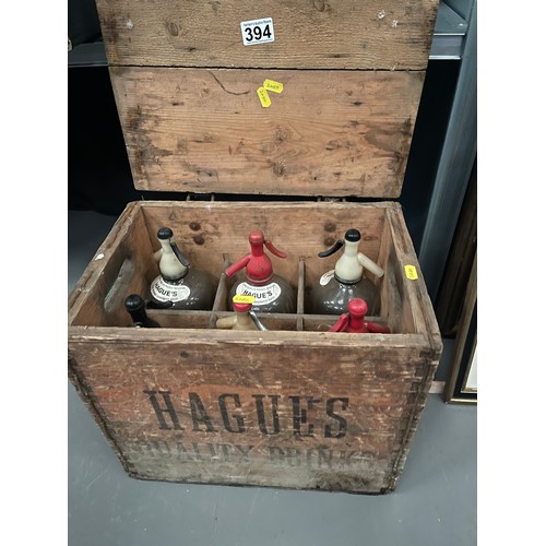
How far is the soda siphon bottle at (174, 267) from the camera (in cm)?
99.6
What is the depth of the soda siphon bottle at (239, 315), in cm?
80.6
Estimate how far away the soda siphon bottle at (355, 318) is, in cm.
76.6
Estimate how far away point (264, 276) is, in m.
0.958
